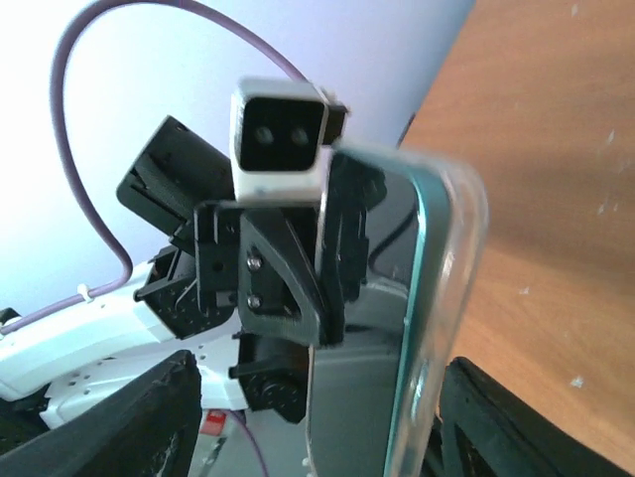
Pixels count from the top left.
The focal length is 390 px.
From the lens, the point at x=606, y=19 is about 35.5 centimetres away.
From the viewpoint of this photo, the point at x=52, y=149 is 57.2 centimetres away.
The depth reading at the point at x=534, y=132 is 37.8 centimetres.
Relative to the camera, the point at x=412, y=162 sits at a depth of 9.9 centimetres.
